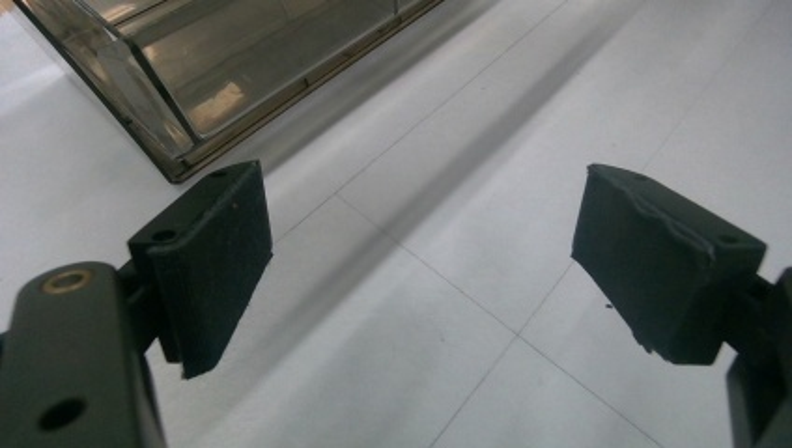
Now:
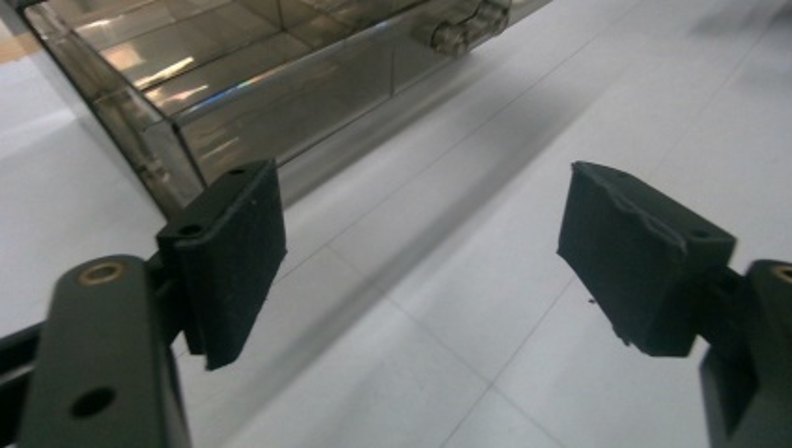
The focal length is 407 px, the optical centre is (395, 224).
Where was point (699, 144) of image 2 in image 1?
[753, 62]
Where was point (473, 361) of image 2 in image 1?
[498, 310]
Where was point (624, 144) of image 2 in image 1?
[663, 68]
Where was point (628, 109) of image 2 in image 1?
[668, 27]
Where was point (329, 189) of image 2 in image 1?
[335, 134]
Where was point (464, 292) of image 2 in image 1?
[485, 237]
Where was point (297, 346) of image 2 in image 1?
[309, 301]
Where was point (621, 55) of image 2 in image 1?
out of view
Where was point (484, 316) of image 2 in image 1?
[509, 262]
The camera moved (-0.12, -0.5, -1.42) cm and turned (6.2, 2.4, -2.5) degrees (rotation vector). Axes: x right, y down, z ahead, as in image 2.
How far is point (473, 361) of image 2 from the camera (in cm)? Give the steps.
In image 1: (498, 310)
Lens distortion: small
With the camera's turn undone = (498, 310) rotated by (-6.2, -2.4, 2.5) degrees = (478, 360)
Parallax in x = 478 - 473 = 5 px, too small to triangulate
Estimated depth: about 15.2 cm
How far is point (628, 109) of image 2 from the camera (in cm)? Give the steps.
In image 1: (668, 27)
Lens distortion: small
With the camera's turn undone = (668, 27) rotated by (-6.2, -2.4, 2.5) degrees = (640, 94)
Parallax in y = 94 - 109 = -15 px
Pixels from centre = 94 - 224 = -130 px
Depth = (focal length * move down - pixels from centre * move ahead) / parallax = (407 * (-0.5) - (-130) * (-1.42)) / (-15) = (-203.5 - 184.6) / (-15) = -388.1 / (-15) = 25.9 cm
